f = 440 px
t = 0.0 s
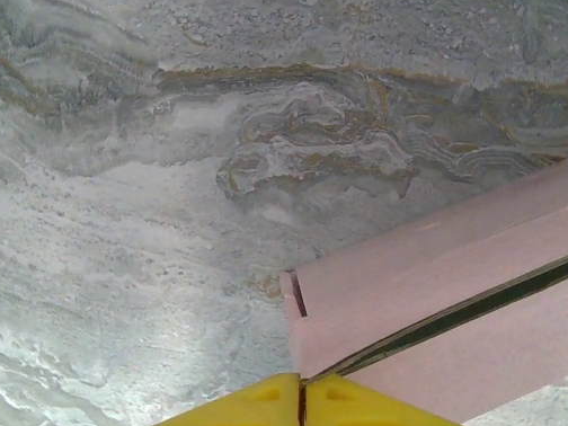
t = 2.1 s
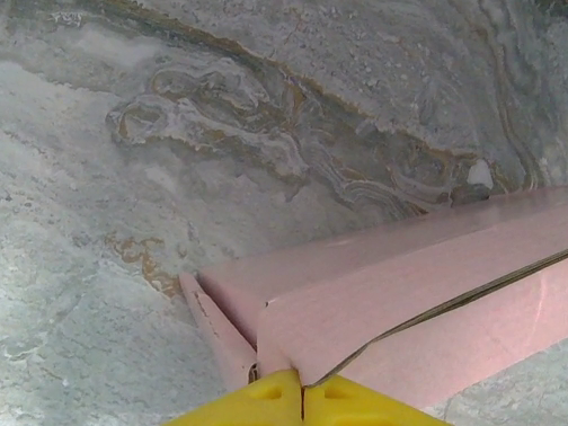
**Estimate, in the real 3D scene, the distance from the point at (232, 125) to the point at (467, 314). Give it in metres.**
Around 0.159 metres, point to point.

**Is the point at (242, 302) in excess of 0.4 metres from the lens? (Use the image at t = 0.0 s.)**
no

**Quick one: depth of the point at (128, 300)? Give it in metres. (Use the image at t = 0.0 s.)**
It's about 0.239 metres away.

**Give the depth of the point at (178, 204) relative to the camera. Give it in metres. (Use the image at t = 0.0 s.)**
Its depth is about 0.237 metres.

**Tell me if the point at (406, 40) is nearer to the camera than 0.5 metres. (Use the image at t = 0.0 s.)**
yes

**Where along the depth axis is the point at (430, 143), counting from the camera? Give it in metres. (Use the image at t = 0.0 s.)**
The camera is 0.239 metres from the point at (430, 143).

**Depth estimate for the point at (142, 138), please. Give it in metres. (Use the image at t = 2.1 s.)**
Depth: 0.221 metres.

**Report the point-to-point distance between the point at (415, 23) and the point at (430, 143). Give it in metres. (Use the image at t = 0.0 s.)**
It comes to 0.064 metres.

